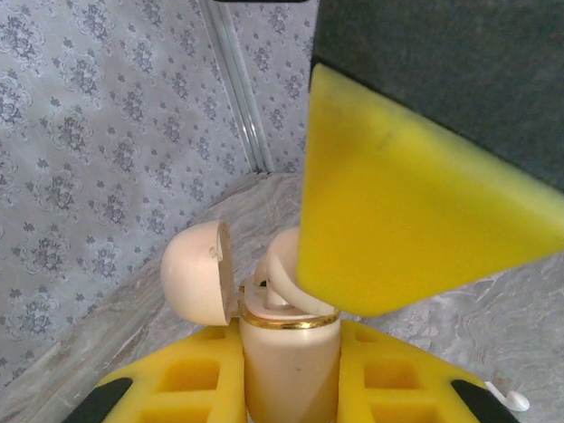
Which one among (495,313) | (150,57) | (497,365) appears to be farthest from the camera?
(150,57)

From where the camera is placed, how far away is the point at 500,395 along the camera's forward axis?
293mm

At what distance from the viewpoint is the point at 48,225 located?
0.482 meters

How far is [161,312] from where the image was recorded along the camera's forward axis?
0.472 meters

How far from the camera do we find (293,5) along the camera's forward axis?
0.648 meters

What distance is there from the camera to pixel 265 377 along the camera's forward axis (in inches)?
2.91

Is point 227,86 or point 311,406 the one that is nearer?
point 311,406

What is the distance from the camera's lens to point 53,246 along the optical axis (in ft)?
1.604

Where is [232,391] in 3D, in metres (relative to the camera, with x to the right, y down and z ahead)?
(-0.009, 0.033, 0.065)

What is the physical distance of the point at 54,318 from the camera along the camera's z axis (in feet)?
1.624

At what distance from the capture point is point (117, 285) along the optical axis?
0.576 meters

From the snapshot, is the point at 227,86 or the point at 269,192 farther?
the point at 227,86

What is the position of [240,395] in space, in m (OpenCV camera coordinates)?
(-0.008, 0.034, 0.065)

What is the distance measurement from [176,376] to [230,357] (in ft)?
0.038

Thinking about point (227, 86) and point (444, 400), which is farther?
point (227, 86)

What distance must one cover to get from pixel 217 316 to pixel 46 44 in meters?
0.554

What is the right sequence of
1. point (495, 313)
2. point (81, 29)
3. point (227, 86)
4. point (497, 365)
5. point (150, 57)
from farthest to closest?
1. point (227, 86)
2. point (150, 57)
3. point (81, 29)
4. point (495, 313)
5. point (497, 365)

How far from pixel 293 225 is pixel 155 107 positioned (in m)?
0.322

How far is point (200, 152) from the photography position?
2.371 feet

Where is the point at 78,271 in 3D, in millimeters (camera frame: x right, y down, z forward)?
(-302, 89, 521)

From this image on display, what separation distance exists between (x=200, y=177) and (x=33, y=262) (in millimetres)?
335

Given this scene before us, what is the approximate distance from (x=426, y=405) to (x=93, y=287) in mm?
581

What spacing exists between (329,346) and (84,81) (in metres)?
0.578
